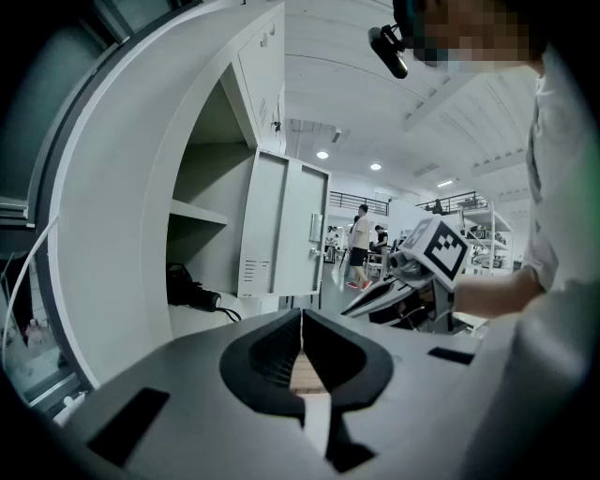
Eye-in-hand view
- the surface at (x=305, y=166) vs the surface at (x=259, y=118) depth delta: 123 mm
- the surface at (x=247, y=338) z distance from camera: 61 mm
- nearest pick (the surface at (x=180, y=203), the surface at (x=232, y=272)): the surface at (x=180, y=203)
